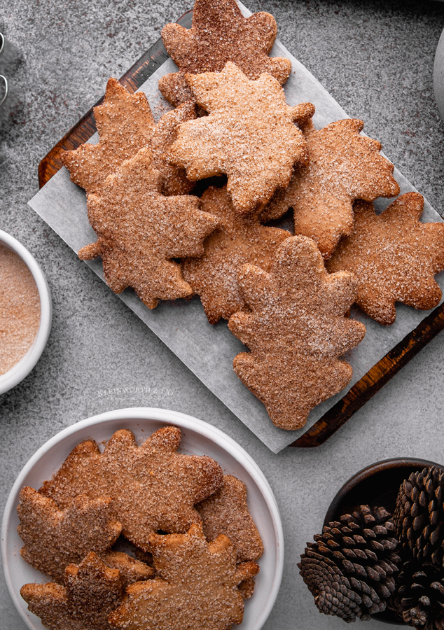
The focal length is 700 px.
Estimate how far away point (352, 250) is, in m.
0.410
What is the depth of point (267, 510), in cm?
41.7
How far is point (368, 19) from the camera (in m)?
0.442
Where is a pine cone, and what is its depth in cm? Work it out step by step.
Location: (352, 564)
Edges: (333, 613), (377, 508)
Size in pixels = sqrt((377 - 333)^2 + (613 - 508)^2) = 114 px
Real size: about 5.9 cm
Distance from the camera = focal length * real size / size in pixels = 700 * 5.9 / 114 = 36.2 cm
